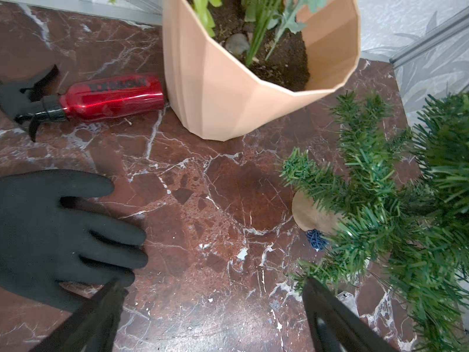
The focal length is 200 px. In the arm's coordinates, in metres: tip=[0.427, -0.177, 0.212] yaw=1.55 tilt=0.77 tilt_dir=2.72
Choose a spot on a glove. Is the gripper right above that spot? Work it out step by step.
Glove: pixel (39, 238)
Where the gripper would land: (163, 245)
Offset right in the image ≈ -0.132 m
Offset up in the image ≈ 0.014 m
Image right, in the arm's axes = (cos(yaw), sin(yaw)) = (cos(1.55), sin(1.55)) = (0.021, 1.000)
Image up, in the arm's axes = (-sin(yaw), cos(yaw)) = (-1.000, 0.021)
Move = offset right * image right + offset up * image up = -0.132 * (0.021, 1.000) + 0.014 * (-1.000, 0.021) = (-0.017, -0.132) m
Goal = tip + move = (0.427, -0.177) + (-0.017, -0.132) = (0.410, -0.309) m
Distance to move = sqrt((-0.017)^2 + (-0.132)^2) = 0.133 m
Lined up (within 0.02 m)? 0.133 >= 0.02, so no
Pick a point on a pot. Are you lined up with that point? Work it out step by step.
Pot: pixel (222, 91)
Where the gripper would land: (163, 245)
Offset right in the image ≈ 0.026 m
Offset up in the image ≈ 0.135 m
Image right, in the arm's axes = (cos(yaw), sin(yaw)) = (cos(1.55), sin(1.55)) = (0.021, 1.000)
Image up, in the arm's axes = (-sin(yaw), cos(yaw)) = (-1.000, 0.021)
Move = offset right * image right + offset up * image up = 0.026 * (0.021, 1.000) + 0.135 * (-1.000, 0.021) = (-0.134, 0.029) m
Goal = tip + move = (0.427, -0.177) + (-0.134, 0.029) = (0.293, -0.148) m
Distance to move = sqrt((-0.134)^2 + 0.029^2) = 0.137 m
Lined up (within 0.02 m)? 0.137 >= 0.02, so no
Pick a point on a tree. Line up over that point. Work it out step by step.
Tree: pixel (419, 212)
Where the gripper would land: (163, 245)
Offset right in the image ≈ 0.242 m
Offset up in the image ≈ 0.038 m
Image right, in the arm's axes = (cos(yaw), sin(yaw)) = (cos(1.55), sin(1.55)) = (0.021, 1.000)
Image up, in the arm's axes = (-sin(yaw), cos(yaw)) = (-1.000, 0.021)
Move = offset right * image right + offset up * image up = 0.242 * (0.021, 1.000) + 0.038 * (-1.000, 0.021) = (-0.033, 0.243) m
Goal = tip + move = (0.427, -0.177) + (-0.033, 0.243) = (0.394, 0.066) m
Distance to move = sqrt((-0.033)^2 + 0.243^2) = 0.245 m
Lined up already (within 0.02 m)? 0.245 >= 0.02, so no
